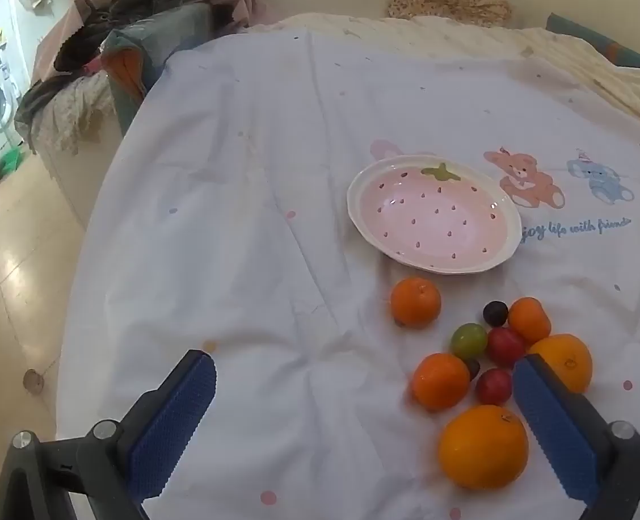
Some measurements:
(1) How far off is point <199, 195> from whoever took this picture?
Solution: 39cm
(2) which is deeper point <97, 307> or point <363, 72>
Solution: point <363, 72>
(3) So how far away from us is point <533, 413> in this picture?
Solution: 8cm
(4) Can you tell how far point <447, 175> is from the camera?
Solution: 42cm
(5) Judging from the image, how far is point <363, 72> from point <97, 307>?
Solution: 61cm
(6) how far apart point <199, 195> and point <525, 8>
Solution: 190cm
(7) distance camera point <173, 300>
Solution: 28cm
(8) Estimate the camera's range to point <525, 8>.
Solution: 123cm
